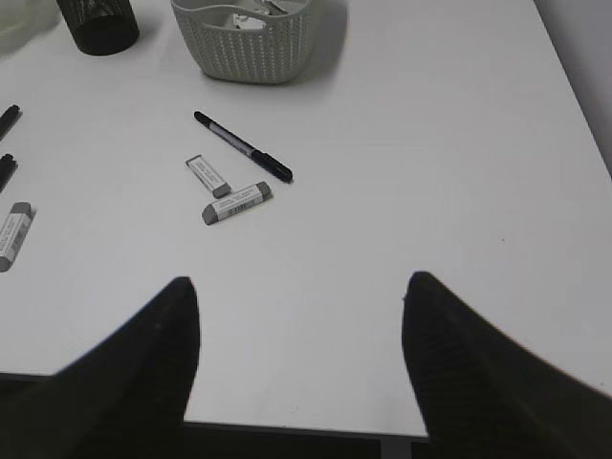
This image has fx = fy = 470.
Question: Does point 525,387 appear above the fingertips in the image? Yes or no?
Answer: no

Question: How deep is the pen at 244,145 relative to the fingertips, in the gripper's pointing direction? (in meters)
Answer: 0.350 meters

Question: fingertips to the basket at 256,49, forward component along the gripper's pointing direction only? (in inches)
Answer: 16.2 inches

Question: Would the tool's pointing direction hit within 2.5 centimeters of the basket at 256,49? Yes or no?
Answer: no

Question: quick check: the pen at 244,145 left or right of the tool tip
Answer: left

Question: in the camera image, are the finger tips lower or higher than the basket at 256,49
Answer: lower

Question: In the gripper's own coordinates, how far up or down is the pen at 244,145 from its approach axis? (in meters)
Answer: down: 0.059 meters

